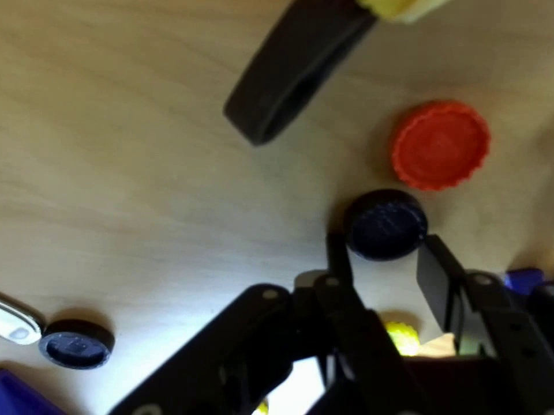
Prompt: Does the orange-red chip at column 440, row 145 measure over 6 cm across?
Options: No | Yes
Response: No

Prompt: Determine whether the orange-red chip at column 440, row 145 is down or up from the black chip at column 385, row 226 in the image.
Options: up | down
Response: up

